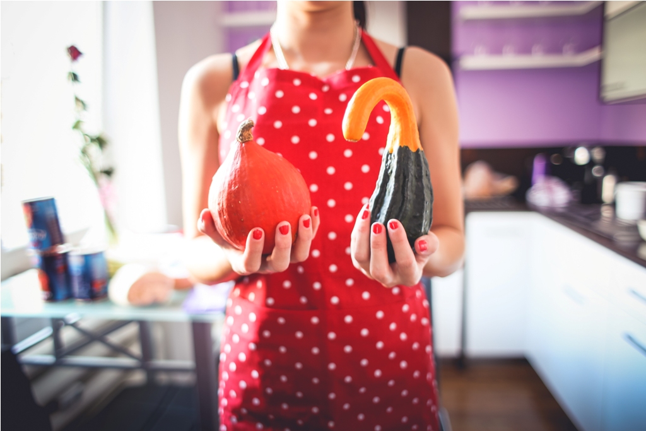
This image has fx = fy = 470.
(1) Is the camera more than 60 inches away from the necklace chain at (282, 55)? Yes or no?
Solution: no
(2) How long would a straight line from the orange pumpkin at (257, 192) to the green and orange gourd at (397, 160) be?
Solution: 5.4 inches
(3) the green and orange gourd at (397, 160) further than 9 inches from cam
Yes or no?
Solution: yes
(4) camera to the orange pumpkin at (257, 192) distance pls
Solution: 17.9 inches
